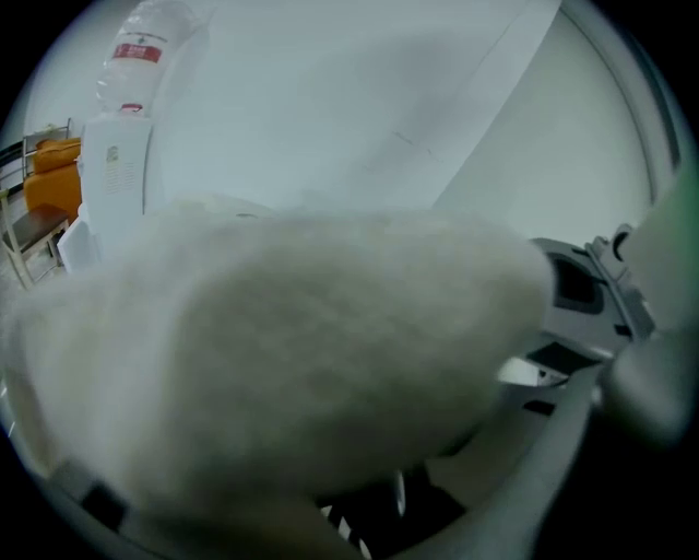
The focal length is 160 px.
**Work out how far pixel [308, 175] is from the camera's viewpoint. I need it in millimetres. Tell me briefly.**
332 mm.

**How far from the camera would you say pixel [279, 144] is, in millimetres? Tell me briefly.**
Close to 303 mm.

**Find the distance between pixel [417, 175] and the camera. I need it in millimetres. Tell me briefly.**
The camera is 297 mm from pixel [417, 175].

